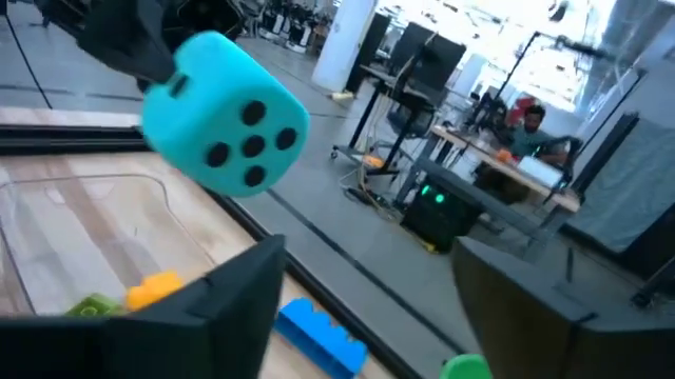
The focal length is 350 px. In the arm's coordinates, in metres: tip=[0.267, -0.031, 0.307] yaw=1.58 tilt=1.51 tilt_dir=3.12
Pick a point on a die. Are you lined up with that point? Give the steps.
Die: pixel (226, 121)
Where the gripper would land, going straight down: below the image
Offset right in the image ≈ -0.077 m
Offset up in the image ≈ 0.111 m
Image right, in the arm's axes = (cos(yaw), sin(yaw)) = (cos(1.58), sin(1.58)) = (-0.009, 1.000)
Image up, in the arm's axes = (-sin(yaw), cos(yaw)) = (-1.000, -0.009)
Move = offset right × image right + offset up × image up = -0.077 × (-0.009, 1.000) + 0.111 × (-1.000, -0.009) = (-0.110, -0.078) m
New position = tip + move = (0.267, -0.031) + (-0.110, -0.078) = (0.157, -0.109) m
Length of the move = √((-0.110)² + (-0.078)²) = 0.135 m
Lined up (within 0.02 m)? 0.135 ≥ 0.02, so no
